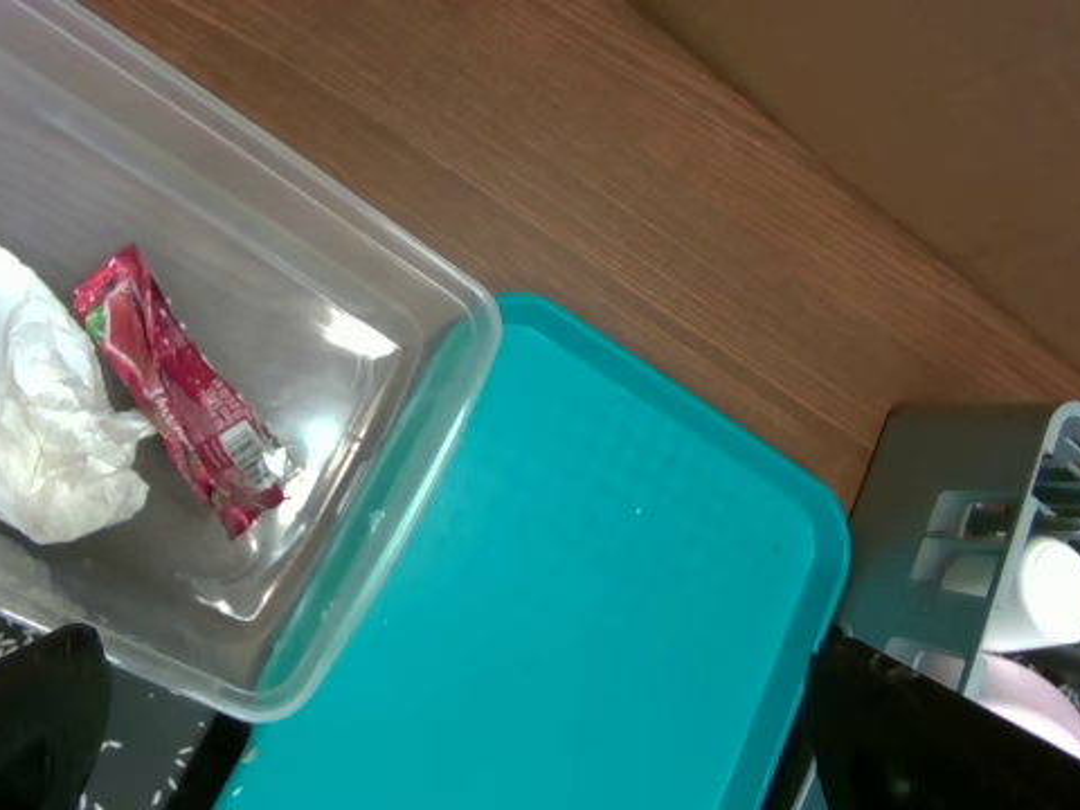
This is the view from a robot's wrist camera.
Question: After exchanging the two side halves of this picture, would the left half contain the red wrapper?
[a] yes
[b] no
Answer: b

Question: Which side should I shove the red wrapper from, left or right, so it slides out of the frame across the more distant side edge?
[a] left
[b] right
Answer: a

